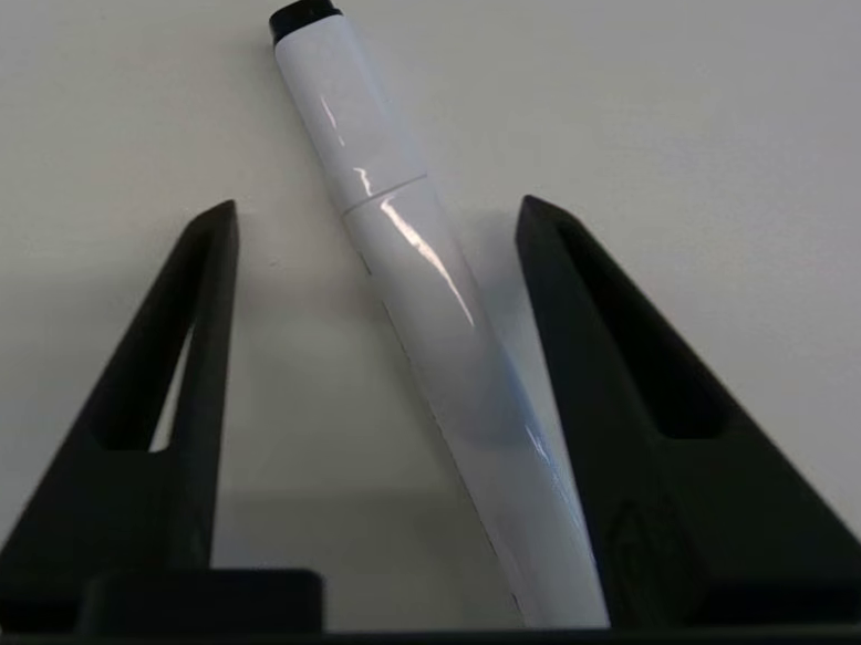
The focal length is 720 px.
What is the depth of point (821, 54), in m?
0.134
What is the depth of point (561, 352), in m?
0.108
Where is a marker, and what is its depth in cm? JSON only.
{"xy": [377, 178], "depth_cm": 12.1}
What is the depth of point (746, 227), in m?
0.130
